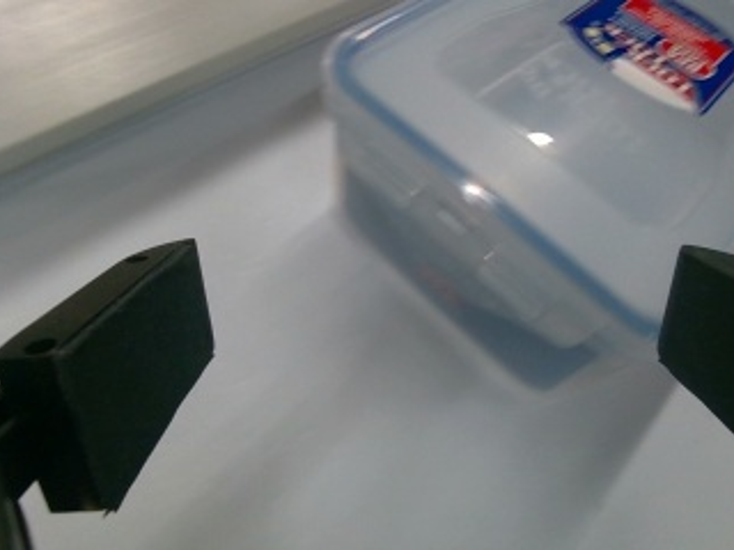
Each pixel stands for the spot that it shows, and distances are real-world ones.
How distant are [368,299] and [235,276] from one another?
4.7 cm

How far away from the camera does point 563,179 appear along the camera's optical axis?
0.125 metres

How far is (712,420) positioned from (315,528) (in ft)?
0.460

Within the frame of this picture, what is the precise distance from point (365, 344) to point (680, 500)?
0.113 meters

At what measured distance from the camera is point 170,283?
0.284 feet

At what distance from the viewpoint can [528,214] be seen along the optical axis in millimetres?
118

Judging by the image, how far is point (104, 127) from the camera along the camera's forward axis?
19.2 centimetres

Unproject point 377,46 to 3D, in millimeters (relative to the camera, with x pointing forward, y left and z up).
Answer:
(139, -3, 64)

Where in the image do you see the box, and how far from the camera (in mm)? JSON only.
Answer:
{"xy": [604, 147], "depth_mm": 131}

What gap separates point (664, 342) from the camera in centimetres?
8.8

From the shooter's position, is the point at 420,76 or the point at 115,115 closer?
the point at 420,76

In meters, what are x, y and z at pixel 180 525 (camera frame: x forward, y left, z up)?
(0.137, 0.050, -0.068)

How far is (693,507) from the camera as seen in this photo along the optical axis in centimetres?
15.1

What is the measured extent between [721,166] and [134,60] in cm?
20.9

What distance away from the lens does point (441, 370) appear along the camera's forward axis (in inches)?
6.52

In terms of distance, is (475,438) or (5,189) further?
(5,189)

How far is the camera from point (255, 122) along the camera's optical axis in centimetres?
21.0

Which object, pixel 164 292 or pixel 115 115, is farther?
pixel 115 115
